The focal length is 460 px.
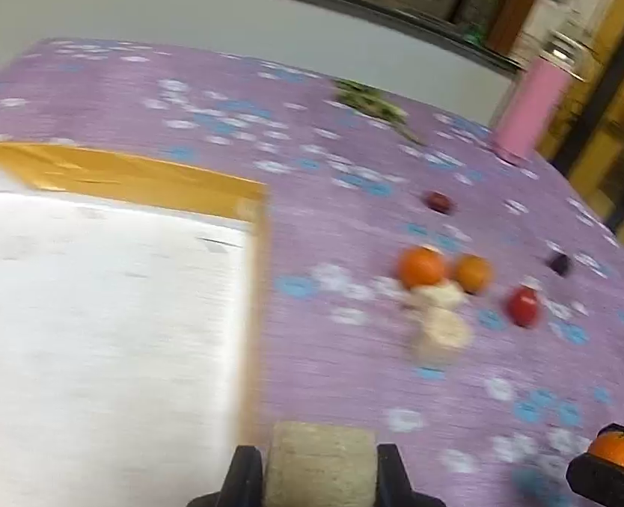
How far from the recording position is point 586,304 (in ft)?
1.36

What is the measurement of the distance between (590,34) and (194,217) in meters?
1.62

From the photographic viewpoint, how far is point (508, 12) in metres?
1.23

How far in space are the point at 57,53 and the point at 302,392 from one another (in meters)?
0.57

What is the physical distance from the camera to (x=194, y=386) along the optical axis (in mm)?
211

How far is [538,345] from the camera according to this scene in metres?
0.33

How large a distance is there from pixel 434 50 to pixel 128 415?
1.42 meters

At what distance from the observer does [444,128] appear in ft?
2.29

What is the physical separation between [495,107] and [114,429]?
1587mm

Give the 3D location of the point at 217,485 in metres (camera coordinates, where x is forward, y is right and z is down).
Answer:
(0.175, -0.041, 0.098)

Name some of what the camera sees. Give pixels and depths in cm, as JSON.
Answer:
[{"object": "yellow-edged tray", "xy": [110, 172], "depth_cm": 28.7}, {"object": "pale beige round chunk", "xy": [316, 489], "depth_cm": 8.9}]

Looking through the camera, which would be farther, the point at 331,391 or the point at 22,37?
the point at 22,37

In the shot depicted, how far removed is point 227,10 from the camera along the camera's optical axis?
1.15m

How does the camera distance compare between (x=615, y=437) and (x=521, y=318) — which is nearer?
(x=615, y=437)

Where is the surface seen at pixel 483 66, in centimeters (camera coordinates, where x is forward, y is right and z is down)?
(136.2, 55.3, -63.7)

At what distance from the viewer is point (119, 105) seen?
428 millimetres

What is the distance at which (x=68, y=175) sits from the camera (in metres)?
0.28

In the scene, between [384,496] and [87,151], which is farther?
[87,151]
